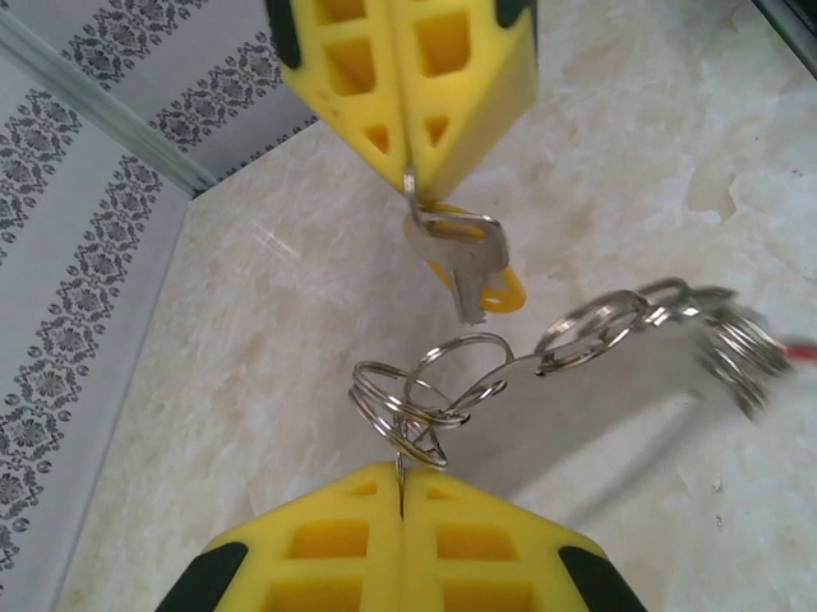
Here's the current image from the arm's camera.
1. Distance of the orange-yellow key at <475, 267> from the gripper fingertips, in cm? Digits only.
5.7
